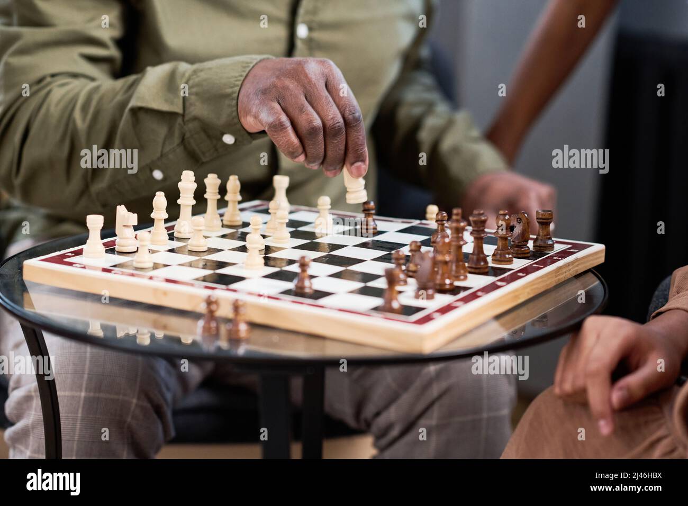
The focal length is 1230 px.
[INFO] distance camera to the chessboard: 106.5 centimeters
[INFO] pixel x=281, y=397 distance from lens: 111.7 centimeters
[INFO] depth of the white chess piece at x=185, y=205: 120.6 centimeters
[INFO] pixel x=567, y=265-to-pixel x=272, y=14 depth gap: 33.0 centimeters
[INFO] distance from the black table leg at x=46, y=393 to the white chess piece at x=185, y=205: 22.4 centimeters
